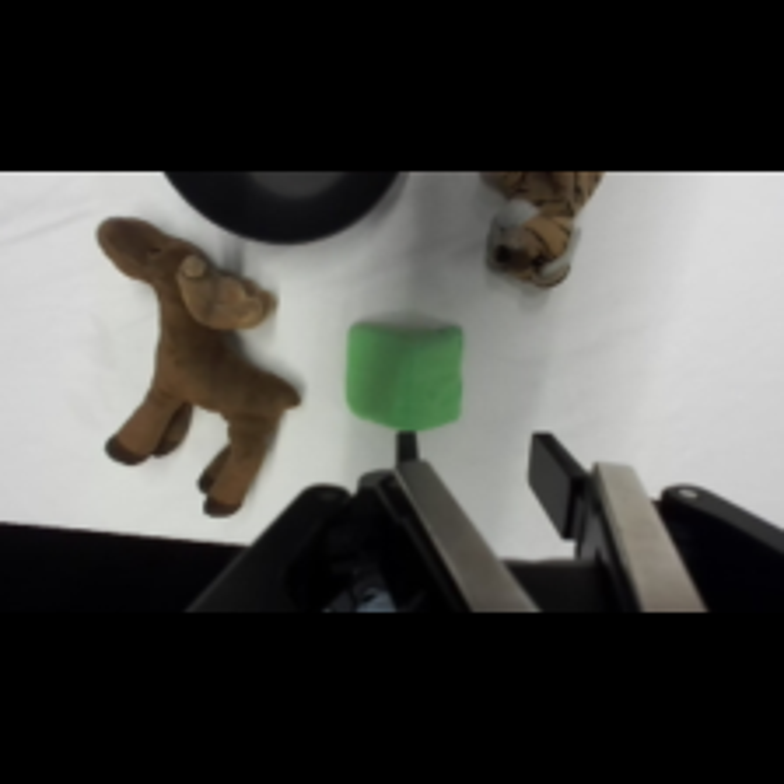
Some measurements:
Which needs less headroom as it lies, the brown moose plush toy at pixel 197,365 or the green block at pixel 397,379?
green block
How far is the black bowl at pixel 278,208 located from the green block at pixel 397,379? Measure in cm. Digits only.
15.9
